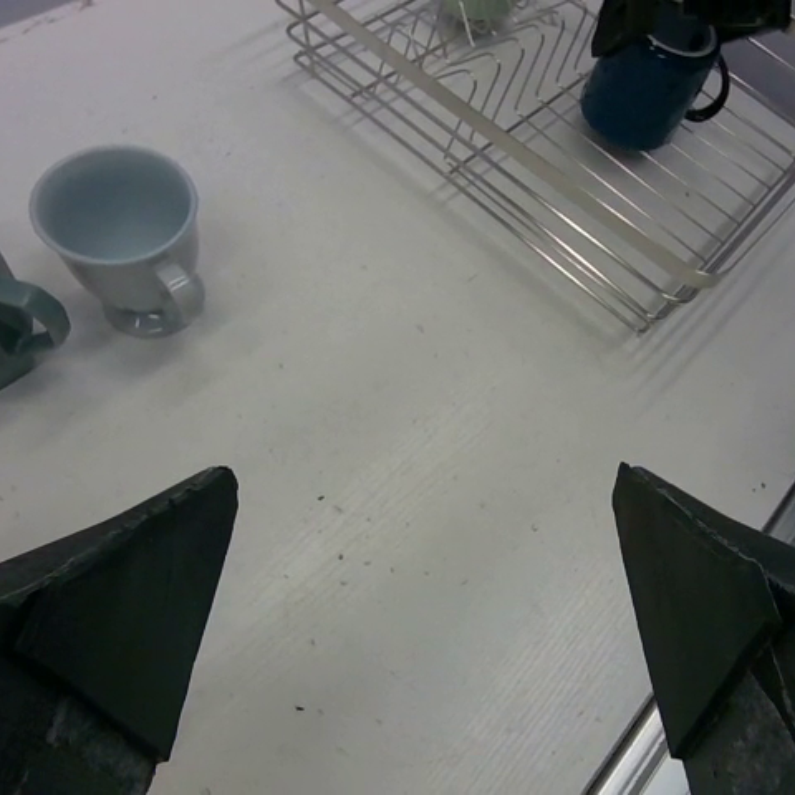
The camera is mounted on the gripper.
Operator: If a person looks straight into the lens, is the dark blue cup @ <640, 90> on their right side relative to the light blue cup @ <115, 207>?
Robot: no
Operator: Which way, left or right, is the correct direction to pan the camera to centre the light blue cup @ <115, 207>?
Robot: left
